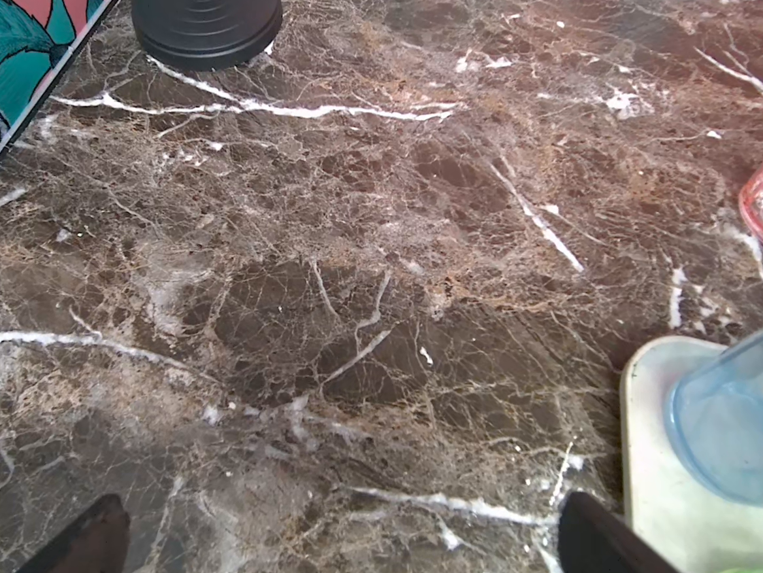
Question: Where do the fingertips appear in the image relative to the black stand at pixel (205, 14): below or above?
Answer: Below

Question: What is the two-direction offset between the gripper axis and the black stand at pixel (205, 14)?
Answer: Left 9.3 centimetres, then up 9.5 centimetres

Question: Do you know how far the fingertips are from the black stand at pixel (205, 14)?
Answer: About 33.4 centimetres

